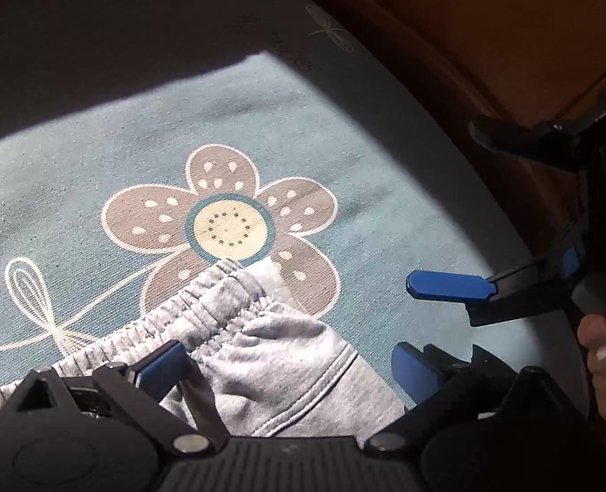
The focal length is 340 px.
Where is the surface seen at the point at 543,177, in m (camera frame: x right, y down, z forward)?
(0.289, -0.087, 0.324)

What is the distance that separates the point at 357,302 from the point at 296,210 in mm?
80

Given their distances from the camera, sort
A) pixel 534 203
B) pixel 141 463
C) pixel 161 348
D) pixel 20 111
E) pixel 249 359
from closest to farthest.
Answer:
pixel 141 463 < pixel 161 348 < pixel 249 359 < pixel 20 111 < pixel 534 203

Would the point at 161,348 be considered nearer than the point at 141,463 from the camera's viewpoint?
No

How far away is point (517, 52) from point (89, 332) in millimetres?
491

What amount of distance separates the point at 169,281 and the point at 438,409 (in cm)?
16.7

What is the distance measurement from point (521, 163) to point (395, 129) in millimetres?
158

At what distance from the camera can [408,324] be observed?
0.244m

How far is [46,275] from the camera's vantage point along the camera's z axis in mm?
161

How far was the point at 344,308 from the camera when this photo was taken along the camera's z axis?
0.228 meters

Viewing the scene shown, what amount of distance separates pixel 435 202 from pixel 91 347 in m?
0.312

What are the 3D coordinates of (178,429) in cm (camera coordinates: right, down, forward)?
(-2.7, 3.9, 6.2)

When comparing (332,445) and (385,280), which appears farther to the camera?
(385,280)

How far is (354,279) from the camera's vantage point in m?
0.242

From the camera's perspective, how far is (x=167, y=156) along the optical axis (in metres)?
0.230

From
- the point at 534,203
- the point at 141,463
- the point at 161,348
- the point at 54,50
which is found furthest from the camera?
the point at 534,203

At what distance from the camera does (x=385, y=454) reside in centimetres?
5.6

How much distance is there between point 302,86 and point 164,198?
0.195m

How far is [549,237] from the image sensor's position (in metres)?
0.326

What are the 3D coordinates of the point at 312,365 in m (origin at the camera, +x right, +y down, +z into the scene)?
(0.005, 0.059, 0.159)

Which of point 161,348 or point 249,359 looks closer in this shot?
point 161,348

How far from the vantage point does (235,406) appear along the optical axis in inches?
5.62

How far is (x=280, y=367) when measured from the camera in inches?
6.00
